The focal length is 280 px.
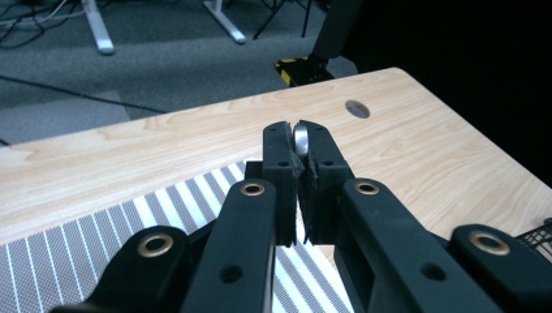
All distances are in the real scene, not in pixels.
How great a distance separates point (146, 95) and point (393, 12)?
1245 mm

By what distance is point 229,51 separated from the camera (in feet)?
5.815

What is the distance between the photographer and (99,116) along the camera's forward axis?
1.197 m

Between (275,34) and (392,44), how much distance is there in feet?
3.172

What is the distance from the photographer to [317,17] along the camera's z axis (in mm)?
2476

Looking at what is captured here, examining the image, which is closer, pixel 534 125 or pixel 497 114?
pixel 534 125

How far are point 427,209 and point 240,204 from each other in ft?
1.333

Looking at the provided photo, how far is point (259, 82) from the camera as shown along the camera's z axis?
1.643m

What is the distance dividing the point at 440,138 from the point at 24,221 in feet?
2.015

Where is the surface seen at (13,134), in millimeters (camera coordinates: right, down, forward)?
(-980, -81, 1047)

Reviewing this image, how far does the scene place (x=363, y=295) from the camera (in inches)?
2.73

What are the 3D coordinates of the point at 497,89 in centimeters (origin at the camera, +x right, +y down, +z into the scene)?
(85.5, -26.0, 108.0)

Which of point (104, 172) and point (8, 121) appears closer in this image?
point (104, 172)

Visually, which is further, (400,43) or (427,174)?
(400,43)

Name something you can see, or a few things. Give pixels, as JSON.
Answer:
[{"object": "metal handle", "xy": [300, 138]}]

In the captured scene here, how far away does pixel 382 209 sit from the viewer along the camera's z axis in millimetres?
68

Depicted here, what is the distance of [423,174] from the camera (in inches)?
17.75

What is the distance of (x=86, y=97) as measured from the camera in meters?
1.243
